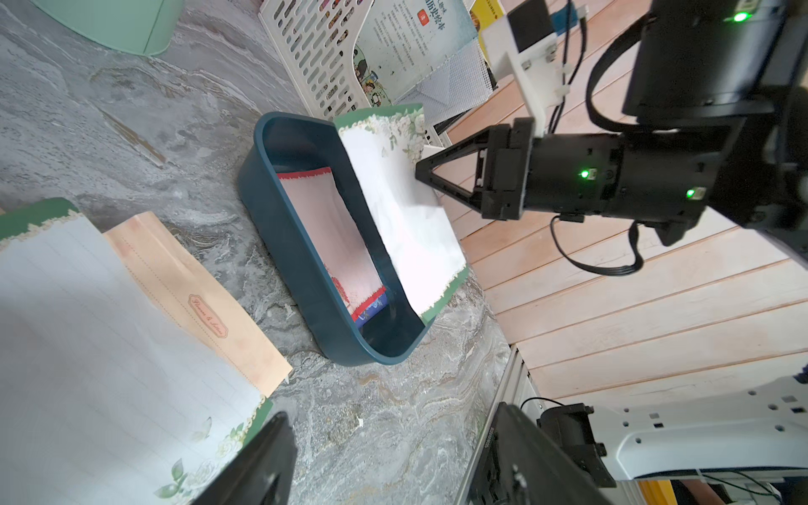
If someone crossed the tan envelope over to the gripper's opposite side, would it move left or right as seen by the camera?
Right

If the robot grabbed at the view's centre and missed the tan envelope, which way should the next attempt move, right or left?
Left

